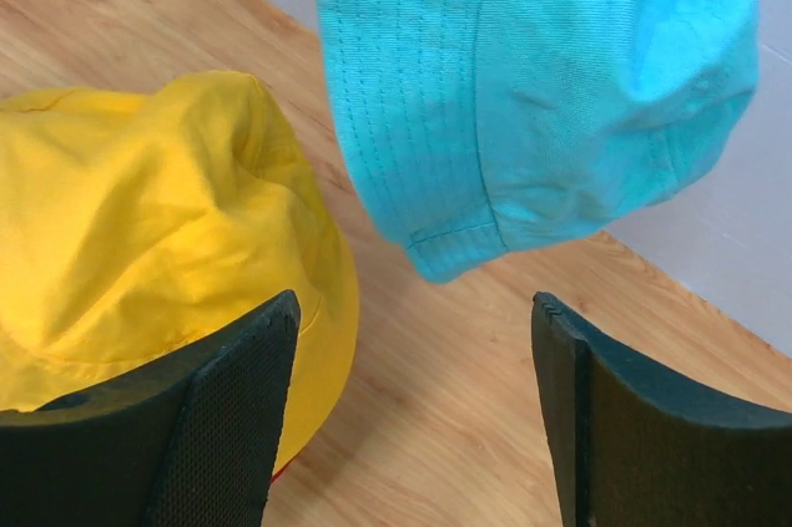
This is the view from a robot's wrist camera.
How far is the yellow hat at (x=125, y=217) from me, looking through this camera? Approx. 17.9 centimeters
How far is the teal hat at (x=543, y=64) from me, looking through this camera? Approx. 16.6 centimeters
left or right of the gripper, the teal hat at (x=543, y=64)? Right
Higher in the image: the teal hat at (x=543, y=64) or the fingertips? The teal hat at (x=543, y=64)
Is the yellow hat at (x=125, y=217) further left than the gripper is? Yes
